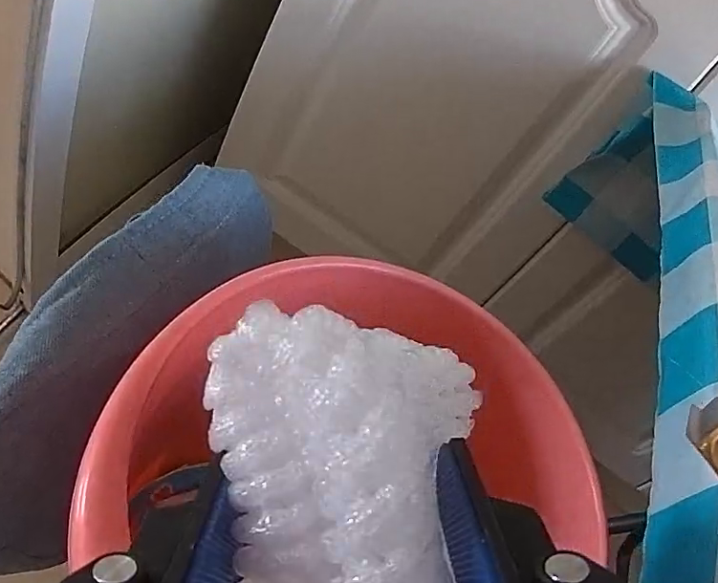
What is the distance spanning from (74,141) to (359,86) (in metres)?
0.319

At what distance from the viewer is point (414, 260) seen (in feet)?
2.458

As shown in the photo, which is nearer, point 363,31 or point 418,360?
point 418,360

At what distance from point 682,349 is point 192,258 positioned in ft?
0.826

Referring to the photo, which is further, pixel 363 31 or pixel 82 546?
pixel 363 31

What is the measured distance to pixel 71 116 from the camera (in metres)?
0.487

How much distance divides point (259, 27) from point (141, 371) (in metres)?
0.739

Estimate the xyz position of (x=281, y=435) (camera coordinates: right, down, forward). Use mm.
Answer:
(-15, 28, 112)

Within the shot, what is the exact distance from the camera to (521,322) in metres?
0.740

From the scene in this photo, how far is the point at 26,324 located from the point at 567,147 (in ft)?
1.735

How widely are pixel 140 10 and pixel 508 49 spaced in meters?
0.369

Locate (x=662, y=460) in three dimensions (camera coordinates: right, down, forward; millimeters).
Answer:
(140, 76, 235)

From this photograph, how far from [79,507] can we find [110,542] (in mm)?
14

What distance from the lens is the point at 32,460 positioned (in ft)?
0.669

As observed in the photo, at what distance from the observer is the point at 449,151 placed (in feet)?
2.072

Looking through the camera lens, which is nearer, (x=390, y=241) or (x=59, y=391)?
(x=59, y=391)

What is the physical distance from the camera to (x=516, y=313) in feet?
2.405

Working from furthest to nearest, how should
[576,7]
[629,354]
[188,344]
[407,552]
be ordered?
[629,354]
[576,7]
[188,344]
[407,552]

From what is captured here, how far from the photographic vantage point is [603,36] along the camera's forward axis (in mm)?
486

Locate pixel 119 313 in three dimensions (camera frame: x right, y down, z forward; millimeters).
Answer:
(-103, 9, 236)

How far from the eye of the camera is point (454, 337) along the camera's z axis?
0.910 feet

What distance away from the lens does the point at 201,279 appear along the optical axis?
278 mm

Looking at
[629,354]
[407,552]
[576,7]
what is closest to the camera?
[407,552]
